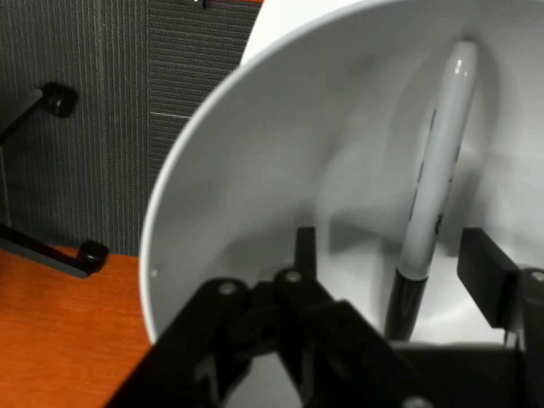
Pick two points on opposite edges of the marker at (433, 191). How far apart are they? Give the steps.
Physical size ≈ 1.1 cm
Edge pixels: (416, 187), (448, 195)
Size in pixels = √((448 - 416)² + (195 - 187)²) = 33 px
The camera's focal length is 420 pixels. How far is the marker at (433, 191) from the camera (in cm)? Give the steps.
Distance from the camera = focal length × physical size / size in pixels = 420 × 1.1 / 33 = 14.0 cm
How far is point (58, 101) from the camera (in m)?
0.880
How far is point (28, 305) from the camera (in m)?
1.116
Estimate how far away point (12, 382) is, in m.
1.212
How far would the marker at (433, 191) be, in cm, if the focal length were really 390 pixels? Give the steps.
Distance from the camera = focal length × physical size / size in pixels = 390 × 1.1 / 33 = 13.0 cm
